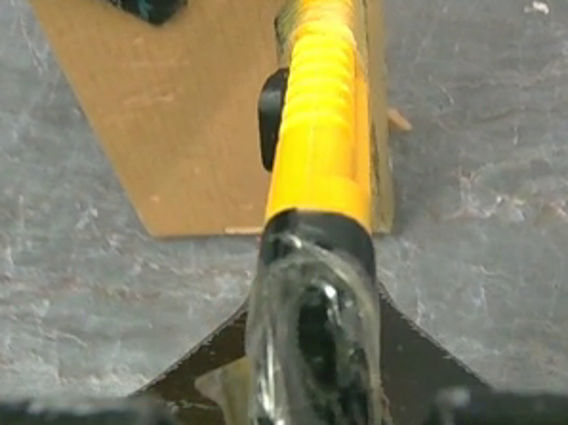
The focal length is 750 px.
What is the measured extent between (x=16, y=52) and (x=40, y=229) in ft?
0.318

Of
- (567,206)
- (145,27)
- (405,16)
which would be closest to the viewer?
(145,27)

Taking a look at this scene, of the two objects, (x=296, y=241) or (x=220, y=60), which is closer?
(x=296, y=241)

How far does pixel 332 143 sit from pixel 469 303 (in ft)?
0.679

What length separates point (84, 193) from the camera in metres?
0.315

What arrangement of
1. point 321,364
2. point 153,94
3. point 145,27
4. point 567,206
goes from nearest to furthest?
point 321,364
point 145,27
point 153,94
point 567,206

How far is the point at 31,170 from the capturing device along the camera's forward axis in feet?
1.060

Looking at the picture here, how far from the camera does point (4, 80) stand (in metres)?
0.346

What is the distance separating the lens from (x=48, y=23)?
0.210 metres

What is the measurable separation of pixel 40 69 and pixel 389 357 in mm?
294

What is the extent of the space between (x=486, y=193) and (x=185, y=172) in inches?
4.68

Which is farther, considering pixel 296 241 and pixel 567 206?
pixel 567 206

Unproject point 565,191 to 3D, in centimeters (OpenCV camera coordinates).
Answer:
(11.1, -0.8, 28.8)

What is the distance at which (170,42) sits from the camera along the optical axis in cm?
21.2

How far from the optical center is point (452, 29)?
329 mm

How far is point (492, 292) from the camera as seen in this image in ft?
0.902

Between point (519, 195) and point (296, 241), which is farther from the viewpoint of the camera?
point (519, 195)

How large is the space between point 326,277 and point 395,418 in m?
0.018

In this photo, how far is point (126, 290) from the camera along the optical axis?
29.3cm

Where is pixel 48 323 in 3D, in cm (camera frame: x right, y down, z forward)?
(-8.9, 4.1, 29.2)

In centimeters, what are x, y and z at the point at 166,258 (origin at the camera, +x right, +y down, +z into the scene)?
(-4.5, 1.7, 29.7)

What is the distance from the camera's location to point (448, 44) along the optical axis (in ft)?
1.071

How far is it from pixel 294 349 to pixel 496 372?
0.213 metres
